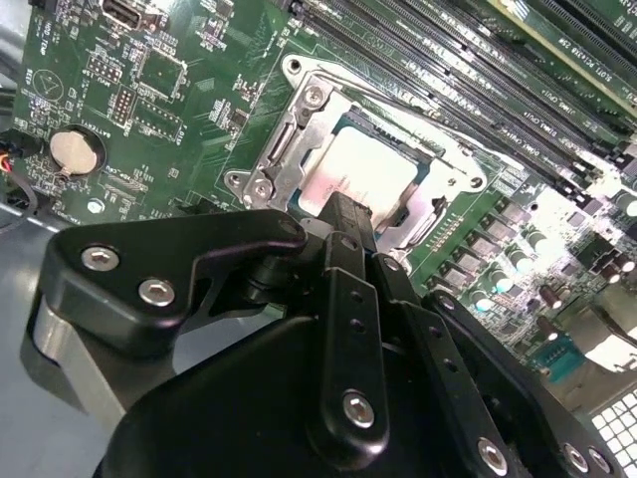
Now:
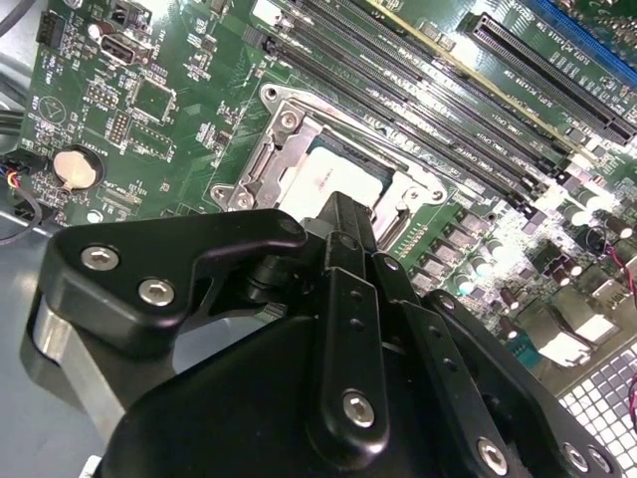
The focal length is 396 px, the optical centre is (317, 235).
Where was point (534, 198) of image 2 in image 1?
[587, 185]
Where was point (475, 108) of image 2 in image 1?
[524, 82]
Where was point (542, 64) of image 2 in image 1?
[607, 28]
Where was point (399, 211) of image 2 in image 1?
[433, 200]
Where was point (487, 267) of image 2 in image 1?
[527, 262]
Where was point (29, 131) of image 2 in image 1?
[22, 110]
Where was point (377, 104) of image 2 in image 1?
[414, 77]
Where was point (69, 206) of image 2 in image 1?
[67, 194]
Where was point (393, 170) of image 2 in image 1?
[428, 154]
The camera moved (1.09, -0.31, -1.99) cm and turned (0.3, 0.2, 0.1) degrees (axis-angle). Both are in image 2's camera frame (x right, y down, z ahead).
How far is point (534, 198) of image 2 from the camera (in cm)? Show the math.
In image 1: (587, 185)
Lens distortion: small
With the camera's turn undone = (587, 185) rotated by (-0.3, -0.2, -0.1) degrees = (585, 187)
Parallax in x = 585 - 534 = 51 px
Pixels from centre = 585 - 317 = 268 px
Depth = (focal length × move right - pixels from centre × move ahead) / parallax = (396 × 1.09 - 268 × (-1.99)) / 51 = (431.64 - (-533.32)) / 51 = 964.96 / 51 = 18.9 cm
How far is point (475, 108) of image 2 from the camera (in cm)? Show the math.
In image 1: (524, 82)
Lens distortion: small
With the camera's turn undone = (524, 82) rotated by (-0.3, -0.2, -0.1) degrees = (522, 84)
Parallax in x = 522 - 475 = 47 px
Pixels from centre = 522 - 317 = 205 px
Depth = (focal length × move right - pixels from centre × move ahead) / parallax = (396 × 1.09 - 205 × (-1.99)) / 47 = (431.64 - (-407.95)) / 47 = 839.59 / 47 = 17.9 cm
